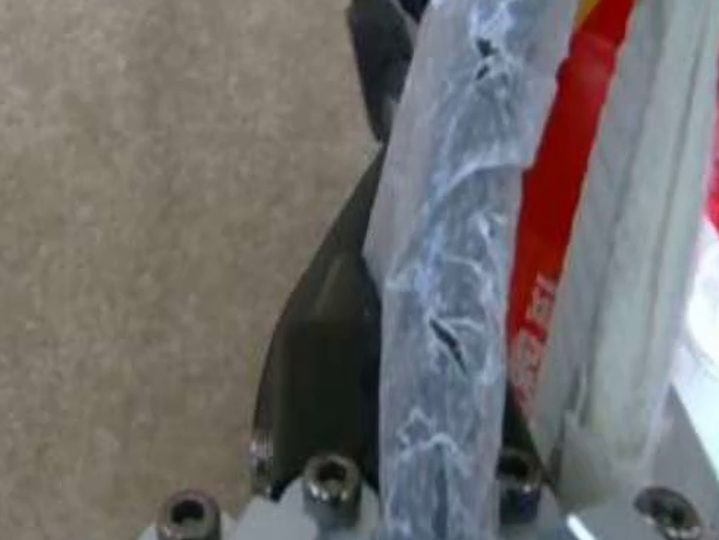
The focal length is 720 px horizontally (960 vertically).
Input: Let me know the depth of the spot at pixel (x=118, y=358). Answer in mm. Roughly is fine.
Output: 381mm from the camera.
Input: More than 220mm between the camera and the spot at pixel (x=66, y=398)?
Output: Yep
Input: From the camera's point of view, is the spot at pixel (x=162, y=82) more than 200mm away?
Output: Yep
